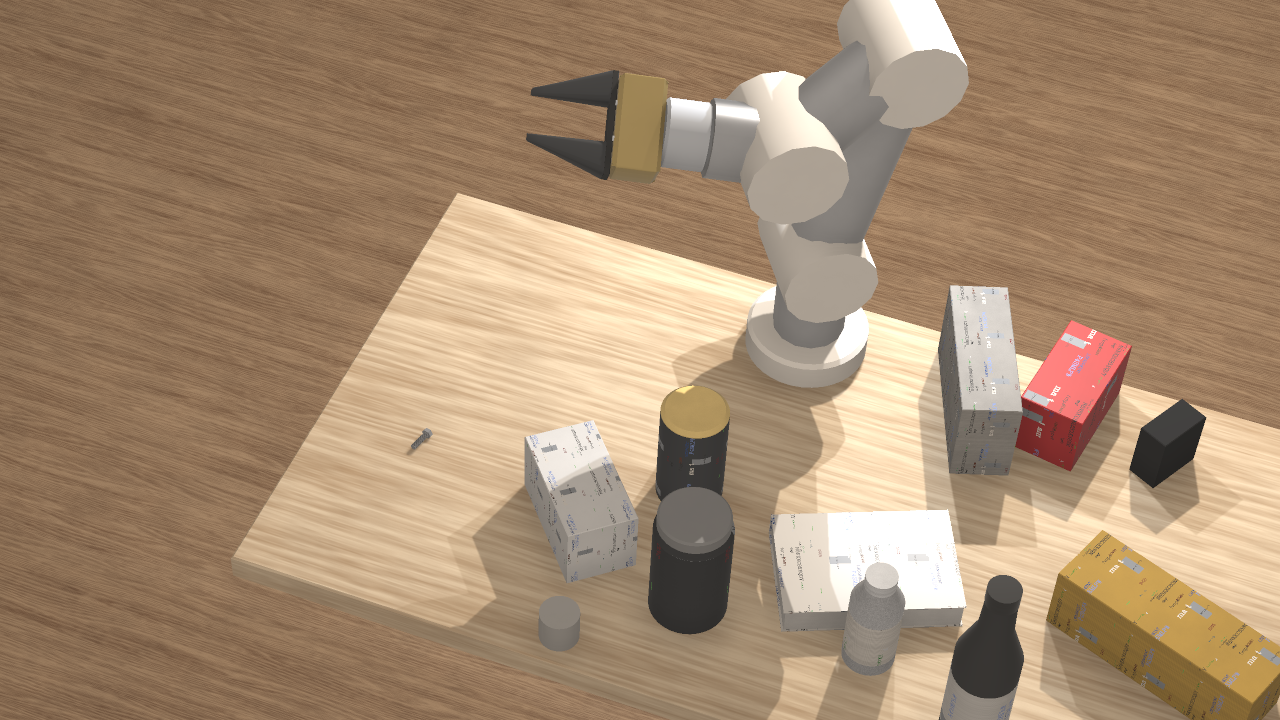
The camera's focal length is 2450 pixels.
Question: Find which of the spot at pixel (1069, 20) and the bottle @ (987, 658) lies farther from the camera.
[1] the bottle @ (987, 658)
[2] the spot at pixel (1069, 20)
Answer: [2]

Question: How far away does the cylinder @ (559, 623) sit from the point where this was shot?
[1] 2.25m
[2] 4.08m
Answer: [1]

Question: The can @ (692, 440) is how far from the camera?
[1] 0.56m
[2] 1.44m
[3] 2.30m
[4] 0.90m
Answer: [3]

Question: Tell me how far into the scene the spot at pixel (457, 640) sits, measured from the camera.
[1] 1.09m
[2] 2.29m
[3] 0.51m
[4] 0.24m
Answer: [2]

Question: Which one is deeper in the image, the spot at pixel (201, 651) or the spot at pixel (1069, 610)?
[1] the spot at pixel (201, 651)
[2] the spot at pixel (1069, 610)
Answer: [1]

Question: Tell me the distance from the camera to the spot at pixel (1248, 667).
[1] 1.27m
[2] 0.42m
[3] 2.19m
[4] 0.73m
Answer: [3]

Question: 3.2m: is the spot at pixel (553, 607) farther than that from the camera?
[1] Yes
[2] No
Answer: [2]

